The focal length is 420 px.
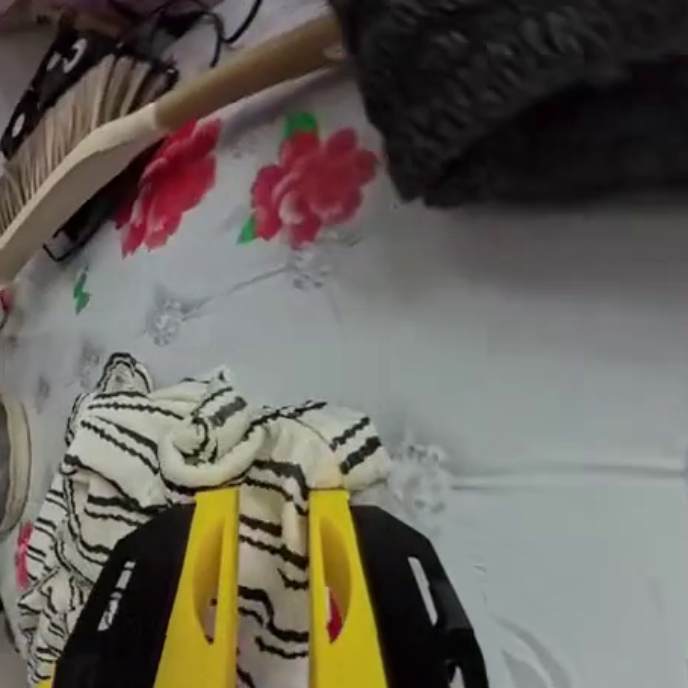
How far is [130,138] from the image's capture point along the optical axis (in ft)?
0.855

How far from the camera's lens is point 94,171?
279 mm

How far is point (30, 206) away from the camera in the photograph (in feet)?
0.964

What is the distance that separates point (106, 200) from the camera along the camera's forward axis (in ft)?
1.158
